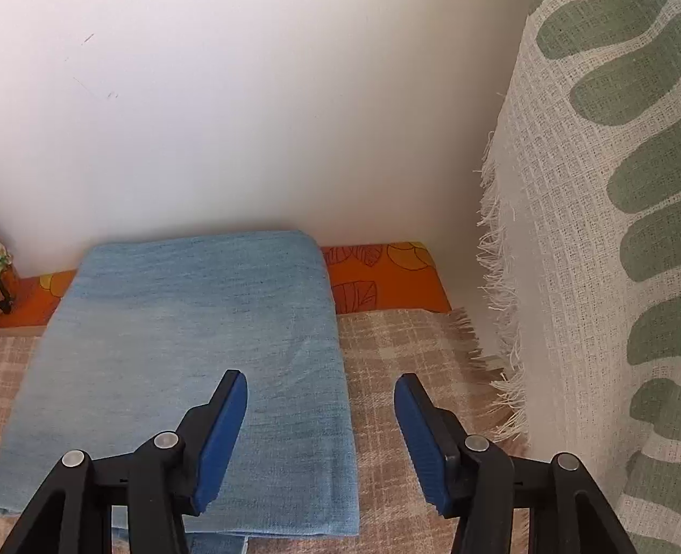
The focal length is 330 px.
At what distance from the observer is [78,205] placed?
25.0 centimetres

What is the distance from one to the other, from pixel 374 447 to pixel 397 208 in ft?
0.722

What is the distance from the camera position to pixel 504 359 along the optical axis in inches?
8.16

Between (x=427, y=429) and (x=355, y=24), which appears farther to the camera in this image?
(x=355, y=24)

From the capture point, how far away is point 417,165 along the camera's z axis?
0.286m

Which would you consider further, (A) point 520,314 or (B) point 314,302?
(B) point 314,302

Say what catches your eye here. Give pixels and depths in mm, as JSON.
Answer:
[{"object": "checked blanket", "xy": [394, 348], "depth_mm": 258}, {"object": "orange floral strip", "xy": [383, 273], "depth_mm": 326}, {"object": "pants", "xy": [184, 348], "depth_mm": 204}]

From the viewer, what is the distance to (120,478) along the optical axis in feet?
0.204

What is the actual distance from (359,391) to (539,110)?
0.223 metres

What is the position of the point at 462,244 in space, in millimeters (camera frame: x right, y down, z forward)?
(142, -38, 365)

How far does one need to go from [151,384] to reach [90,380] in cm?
5.5

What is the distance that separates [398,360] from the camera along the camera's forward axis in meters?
0.251

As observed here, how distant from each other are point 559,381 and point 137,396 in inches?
10.45

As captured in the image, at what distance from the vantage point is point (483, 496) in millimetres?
61

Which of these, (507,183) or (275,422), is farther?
(507,183)

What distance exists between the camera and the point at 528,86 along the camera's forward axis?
0.154 m

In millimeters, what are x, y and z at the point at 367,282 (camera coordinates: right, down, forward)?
(25, 5, 316)

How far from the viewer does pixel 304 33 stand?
19.1 cm
